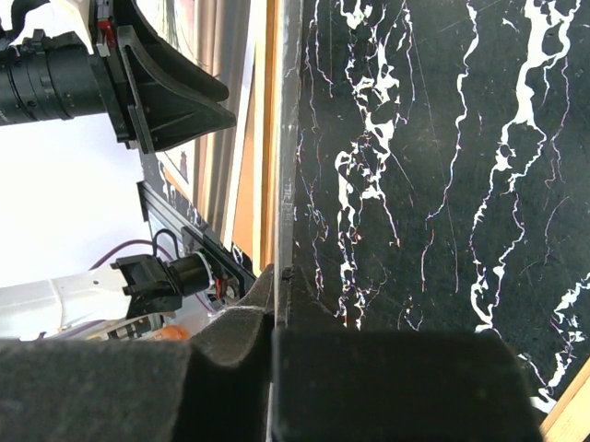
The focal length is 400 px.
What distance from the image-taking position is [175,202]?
71.1cm

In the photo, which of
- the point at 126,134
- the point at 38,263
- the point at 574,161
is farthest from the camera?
the point at 38,263

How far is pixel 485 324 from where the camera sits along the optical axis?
26.8 cm

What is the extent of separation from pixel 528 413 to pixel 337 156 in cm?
31.7

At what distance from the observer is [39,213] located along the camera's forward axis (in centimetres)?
74.8

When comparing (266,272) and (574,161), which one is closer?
(266,272)

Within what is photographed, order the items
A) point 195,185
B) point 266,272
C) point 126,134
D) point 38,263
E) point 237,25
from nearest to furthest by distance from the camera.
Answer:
point 266,272
point 126,134
point 237,25
point 195,185
point 38,263

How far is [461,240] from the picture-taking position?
264 millimetres

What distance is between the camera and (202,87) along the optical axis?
37.3 centimetres

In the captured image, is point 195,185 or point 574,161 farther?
point 195,185

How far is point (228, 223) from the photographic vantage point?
0.55 meters

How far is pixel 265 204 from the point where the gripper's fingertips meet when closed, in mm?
300

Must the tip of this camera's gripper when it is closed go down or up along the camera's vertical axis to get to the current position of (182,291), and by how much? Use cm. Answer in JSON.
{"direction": "down", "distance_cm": 8.7}

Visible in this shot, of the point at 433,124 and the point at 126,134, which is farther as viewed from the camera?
the point at 126,134

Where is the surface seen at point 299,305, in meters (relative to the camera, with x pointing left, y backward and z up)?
(-0.001, -0.100, -0.021)

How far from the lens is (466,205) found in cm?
25.4

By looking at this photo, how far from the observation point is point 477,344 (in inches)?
1.30

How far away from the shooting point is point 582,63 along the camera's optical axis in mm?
184

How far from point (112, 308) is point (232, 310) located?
502 millimetres

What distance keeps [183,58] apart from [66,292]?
33.2cm

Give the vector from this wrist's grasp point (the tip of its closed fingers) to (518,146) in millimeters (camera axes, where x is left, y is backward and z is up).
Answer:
(-129, -69, 60)

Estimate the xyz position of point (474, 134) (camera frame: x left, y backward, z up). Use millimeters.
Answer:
(-107, -236, 52)

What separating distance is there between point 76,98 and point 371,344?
0.33m

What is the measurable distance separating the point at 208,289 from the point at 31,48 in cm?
44.7

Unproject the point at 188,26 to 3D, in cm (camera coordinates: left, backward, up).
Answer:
(12.5, -47.1, 22.9)

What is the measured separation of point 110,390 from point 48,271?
2.985 feet

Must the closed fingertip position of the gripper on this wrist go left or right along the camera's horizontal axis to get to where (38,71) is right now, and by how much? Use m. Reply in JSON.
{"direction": "left", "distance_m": 0.178}
